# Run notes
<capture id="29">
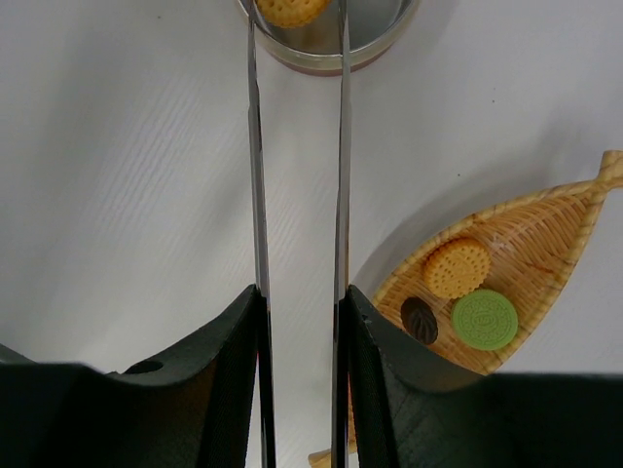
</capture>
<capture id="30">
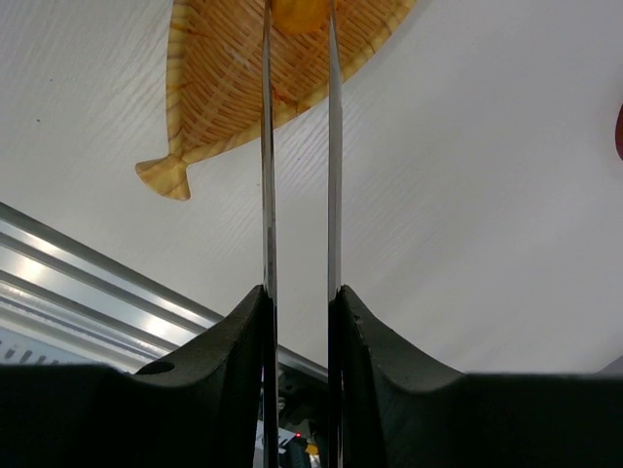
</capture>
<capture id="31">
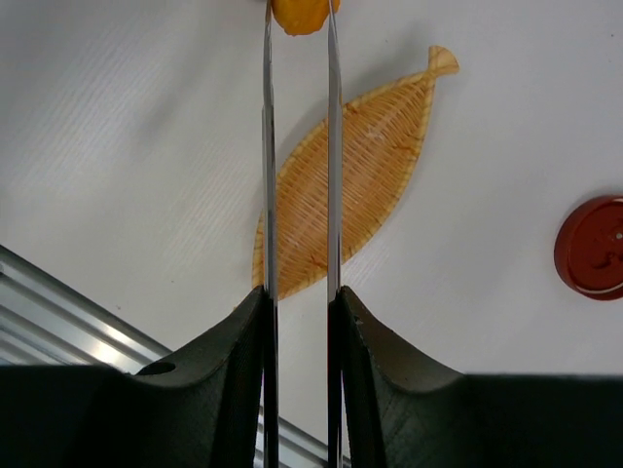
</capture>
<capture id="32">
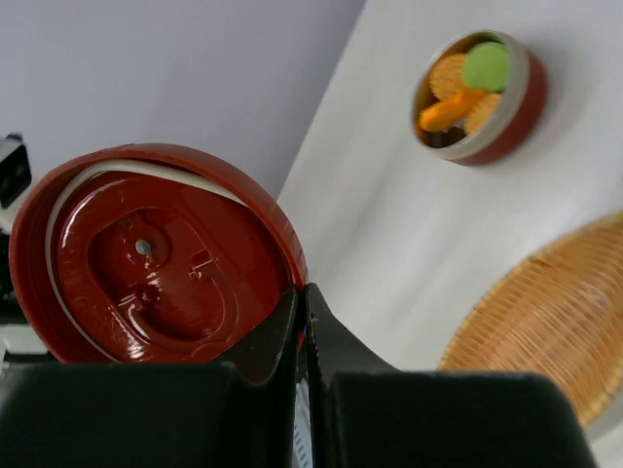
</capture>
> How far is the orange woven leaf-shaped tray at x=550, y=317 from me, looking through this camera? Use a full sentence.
The scene depth at the orange woven leaf-shaped tray at x=550, y=317 is 28.2 cm.
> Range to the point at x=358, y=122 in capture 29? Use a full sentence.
The point at x=358, y=122 in capture 29 has a depth from the camera of 27.0 cm.
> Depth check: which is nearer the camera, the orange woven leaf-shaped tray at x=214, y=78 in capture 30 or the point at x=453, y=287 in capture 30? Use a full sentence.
Out of the orange woven leaf-shaped tray at x=214, y=78 in capture 30 and the point at x=453, y=287 in capture 30, closest to the camera is the orange woven leaf-shaped tray at x=214, y=78 in capture 30.
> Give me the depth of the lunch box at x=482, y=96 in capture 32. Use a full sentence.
Measured from the camera, the lunch box at x=482, y=96 in capture 32 is 34.6 cm away.
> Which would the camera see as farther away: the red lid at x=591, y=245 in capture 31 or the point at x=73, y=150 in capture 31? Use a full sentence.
Of the red lid at x=591, y=245 in capture 31 and the point at x=73, y=150 in capture 31, the one farther from the camera is the red lid at x=591, y=245 in capture 31.
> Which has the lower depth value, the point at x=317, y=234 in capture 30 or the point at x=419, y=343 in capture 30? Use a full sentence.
Comparing the point at x=317, y=234 in capture 30 with the point at x=419, y=343 in capture 30, the nearer to the camera is the point at x=317, y=234 in capture 30.
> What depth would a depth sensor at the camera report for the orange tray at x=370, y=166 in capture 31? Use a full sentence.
Along the camera's viewing axis, the orange tray at x=370, y=166 in capture 31 is 37.0 cm out.
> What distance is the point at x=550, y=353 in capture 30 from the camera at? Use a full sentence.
The estimated depth of the point at x=550, y=353 in capture 30 from the camera is 45.6 cm.
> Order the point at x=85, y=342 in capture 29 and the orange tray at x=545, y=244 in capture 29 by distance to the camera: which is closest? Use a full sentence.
Of the point at x=85, y=342 in capture 29 and the orange tray at x=545, y=244 in capture 29, nearest the camera position is the orange tray at x=545, y=244 in capture 29.
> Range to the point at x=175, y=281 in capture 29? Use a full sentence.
Seen from the camera, the point at x=175, y=281 in capture 29 lies at a depth of 30.3 cm.
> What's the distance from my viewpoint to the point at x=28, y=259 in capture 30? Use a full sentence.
Along the camera's viewing axis, the point at x=28, y=259 in capture 30 is 27.1 cm out.
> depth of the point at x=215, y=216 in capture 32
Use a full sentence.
The point at x=215, y=216 in capture 32 appears at a camera distance of 14.2 cm.
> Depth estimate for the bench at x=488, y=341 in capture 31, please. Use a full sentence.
The distance between the lens and the bench at x=488, y=341 in capture 31 is 44.3 cm.
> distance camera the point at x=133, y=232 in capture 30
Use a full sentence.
Along the camera's viewing axis, the point at x=133, y=232 in capture 30 is 27.6 cm out.
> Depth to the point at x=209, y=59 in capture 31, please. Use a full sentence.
The point at x=209, y=59 in capture 31 sits 34.0 cm from the camera.
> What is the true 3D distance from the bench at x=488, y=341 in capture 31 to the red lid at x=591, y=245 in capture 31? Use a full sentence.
From the bench at x=488, y=341 in capture 31 to the red lid at x=591, y=245 in capture 31 it is 15.5 cm.
